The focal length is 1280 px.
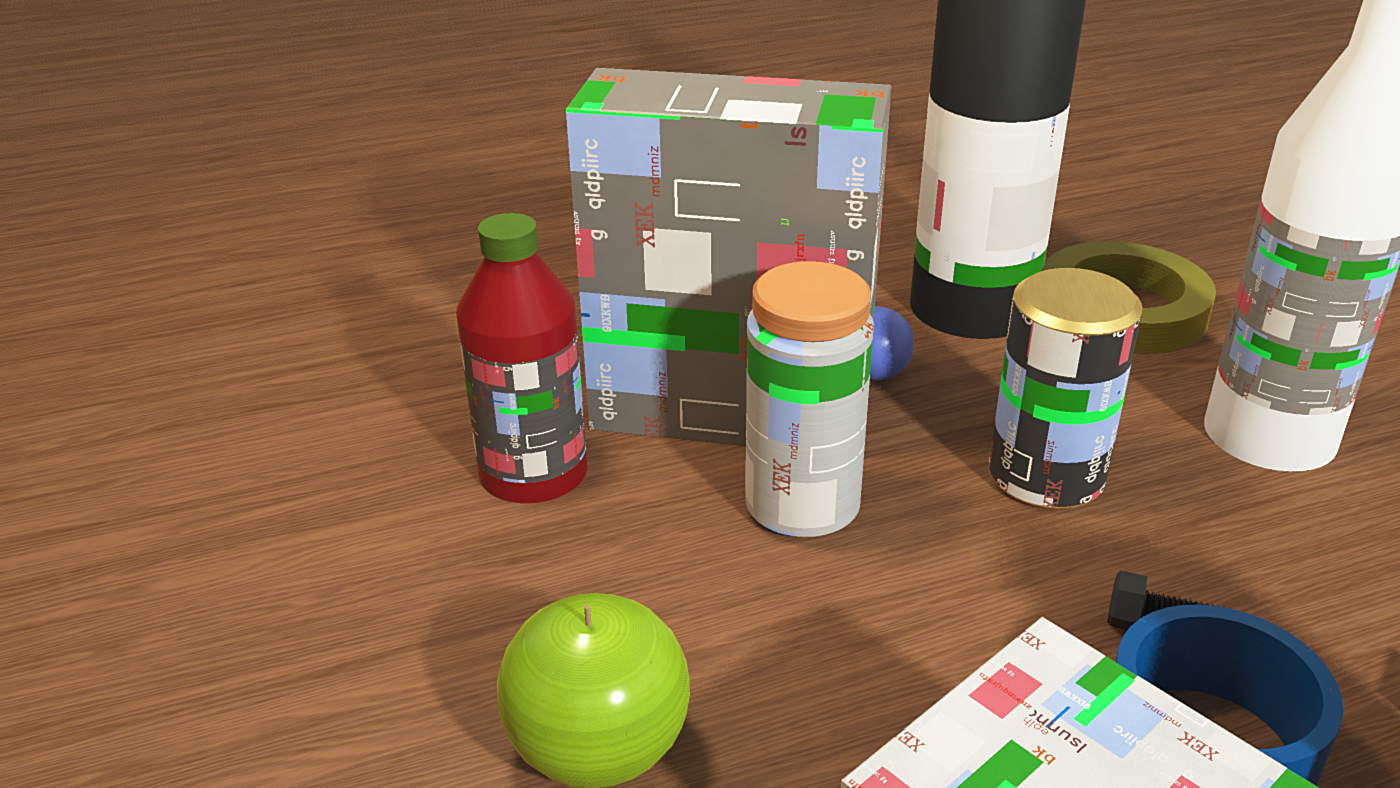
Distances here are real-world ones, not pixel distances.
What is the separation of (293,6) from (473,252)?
0.68m

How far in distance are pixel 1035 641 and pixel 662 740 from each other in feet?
0.52

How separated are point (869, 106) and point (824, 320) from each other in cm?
12.6

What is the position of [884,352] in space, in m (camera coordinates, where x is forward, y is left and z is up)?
(0.799, -0.115, 0.026)

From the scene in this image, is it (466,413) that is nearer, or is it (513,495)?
(513,495)

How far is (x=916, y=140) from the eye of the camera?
114.7 centimetres

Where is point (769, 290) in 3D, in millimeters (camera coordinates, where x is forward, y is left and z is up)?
(642, -35, 52)

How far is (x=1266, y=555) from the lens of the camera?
68.6 centimetres

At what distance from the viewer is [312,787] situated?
567 mm

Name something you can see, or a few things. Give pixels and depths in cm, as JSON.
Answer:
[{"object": "jar", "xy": [807, 397], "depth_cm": 64.2}, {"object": "bottle", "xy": [521, 368], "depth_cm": 67.8}]

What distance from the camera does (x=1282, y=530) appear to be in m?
0.70

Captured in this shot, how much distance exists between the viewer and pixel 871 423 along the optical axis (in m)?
0.79

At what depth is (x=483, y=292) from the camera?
0.67 metres

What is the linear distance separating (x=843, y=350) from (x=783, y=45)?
2.645 ft

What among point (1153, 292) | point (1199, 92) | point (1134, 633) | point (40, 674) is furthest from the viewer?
point (1199, 92)

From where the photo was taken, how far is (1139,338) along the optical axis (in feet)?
2.77

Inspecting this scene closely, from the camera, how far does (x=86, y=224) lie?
1.03 metres

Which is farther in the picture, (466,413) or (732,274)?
(466,413)
